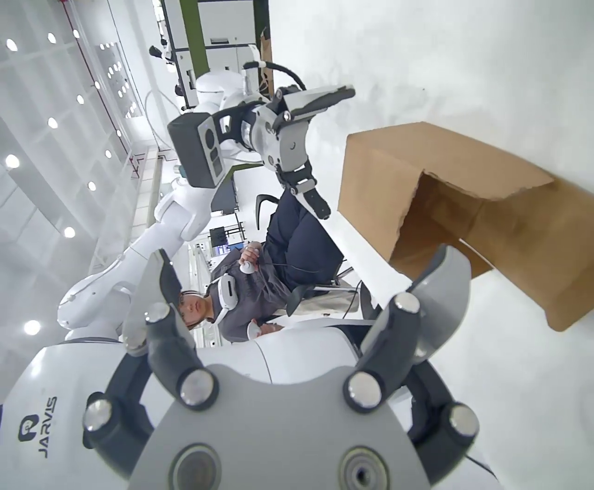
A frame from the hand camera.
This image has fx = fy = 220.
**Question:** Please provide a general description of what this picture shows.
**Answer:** A view from a robot's wrist shows its gripper fingers, a second robotic arm, an open cardboard box on a white surface, and a seated person wearing a headset and holding controllers in a brightly lit room.

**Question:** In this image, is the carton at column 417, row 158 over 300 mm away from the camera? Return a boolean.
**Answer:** False

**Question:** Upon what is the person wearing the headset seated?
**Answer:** The person is seated on a chair.

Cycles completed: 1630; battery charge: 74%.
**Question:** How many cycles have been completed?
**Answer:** 1630 cycles

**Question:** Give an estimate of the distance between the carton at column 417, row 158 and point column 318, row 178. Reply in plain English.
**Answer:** The direct distance between the carton at column 417, row 158 and point column 318, row 178 works out to 318 mm.

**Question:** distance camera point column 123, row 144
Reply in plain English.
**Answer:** The camera sees point column 123, row 144 at a depth of 6201 mm.

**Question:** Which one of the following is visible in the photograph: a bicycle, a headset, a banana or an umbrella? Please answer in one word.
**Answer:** Headset

